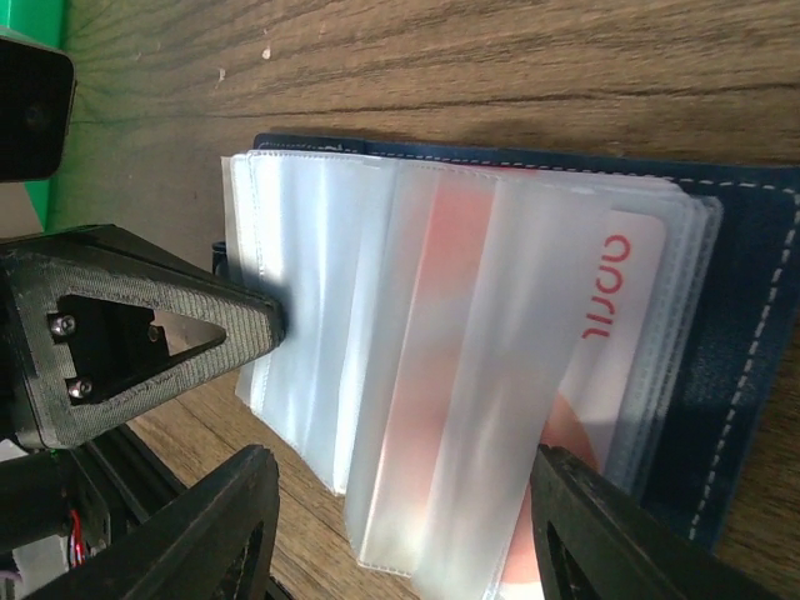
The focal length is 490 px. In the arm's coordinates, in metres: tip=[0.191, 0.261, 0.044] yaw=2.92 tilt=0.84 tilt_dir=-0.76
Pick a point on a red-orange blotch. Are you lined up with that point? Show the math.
Red-orange blotch: pixel (570, 433)
Where the gripper would land if it went straight down: (454, 455)
Offset right in the image ≈ 0.024 m
Offset up in the image ≈ 0.010 m
Image right, in the arm's axes = (cos(yaw), sin(yaw)) = (cos(2.92), sin(2.92)) = (-0.976, 0.220)
Image up, in the arm's axes = (-sin(yaw), cos(yaw)) = (-0.220, -0.976)
Move = offset right × image right + offset up × image up = 0.024 × (-0.976, 0.220) + 0.010 × (-0.220, -0.976) = (-0.026, -0.004) m
Target = tip + move = (0.191, 0.261) + (-0.026, -0.004) = (0.165, 0.257) m
Distance to move = √((-0.026)² + (-0.004)²) = 0.026 m
Lined up (within 0.02 m)? 0.026 ≥ 0.02, so no
